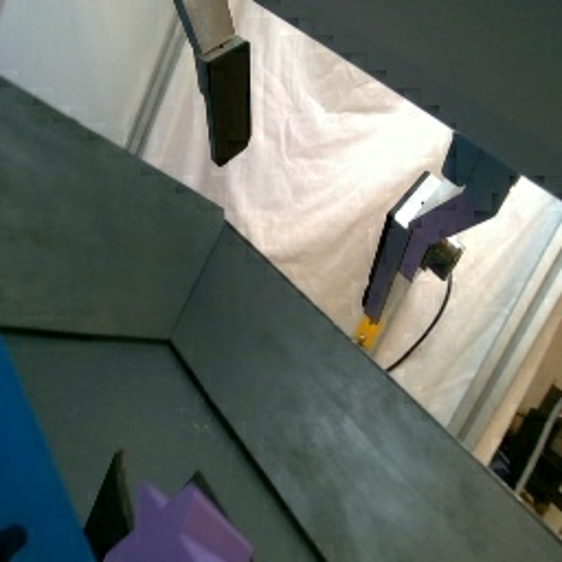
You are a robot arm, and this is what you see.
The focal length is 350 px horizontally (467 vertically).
Relative to the camera, the spot at 95,119 sits at a depth of 884 mm.
Relative to the camera, the spot at 264,273 sits at a depth of 589 mm.
Relative to the camera, the spot at 229,135 sits at a depth of 149 mm.
Relative to the camera, the spot at 525,343 sits at a depth of 452 mm.
Relative to the camera, the spot at 194,240 sits at a depth of 590 mm.
Relative to the camera, the spot at 198,275 sits at a depth of 589 mm.
From the lens, the spot at 38,113 is about 398 mm away.
